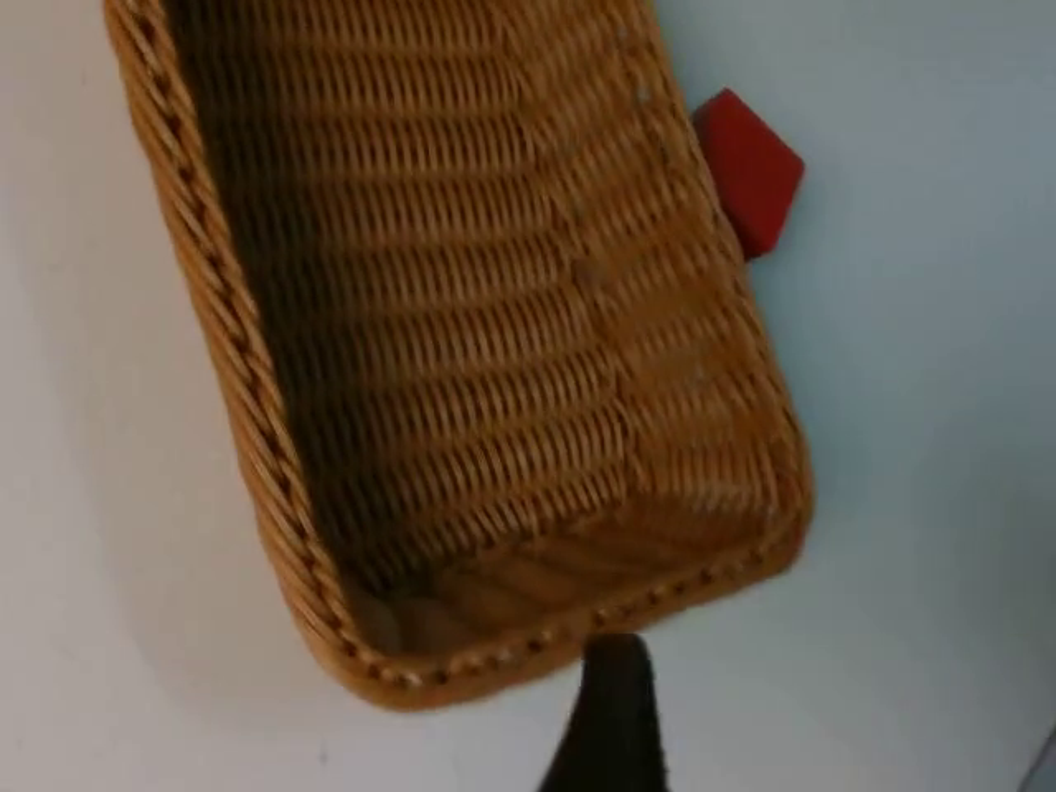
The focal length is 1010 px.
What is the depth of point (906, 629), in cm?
46.2
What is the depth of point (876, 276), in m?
0.516
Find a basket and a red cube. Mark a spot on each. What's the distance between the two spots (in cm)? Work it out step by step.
Basket: pixel (518, 438), depth ≈ 37.6 cm
Red cube: pixel (756, 172), depth ≈ 41.6 cm
Offset in the image plane ≈ 14.5 cm
Depth offset = 41.6 − 37.6 = 4.0 cm
Total distance = √(offset in the image plane² + depth offset²) = √(14.5² + 4.0²) = 15.0 cm
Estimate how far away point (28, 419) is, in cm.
29.6
